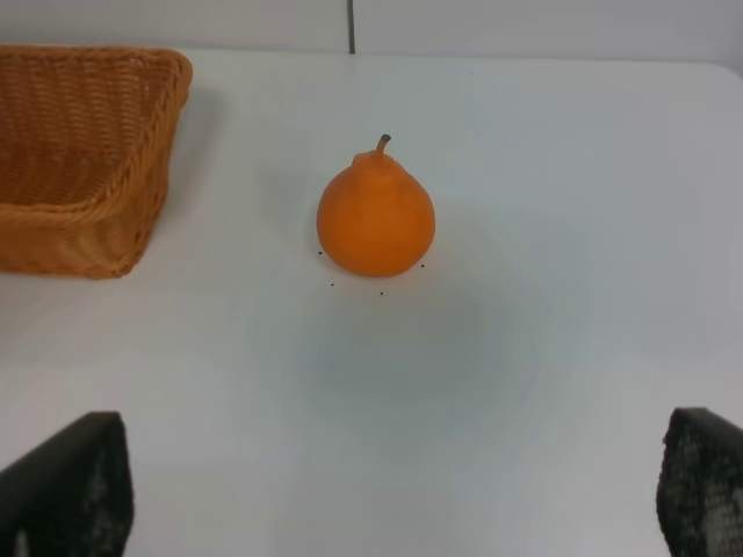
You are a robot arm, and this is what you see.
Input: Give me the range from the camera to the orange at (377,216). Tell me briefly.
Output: From the viewpoint of this photo, the orange at (377,216) is 46.4 centimeters away.
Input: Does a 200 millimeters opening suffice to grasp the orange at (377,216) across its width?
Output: yes
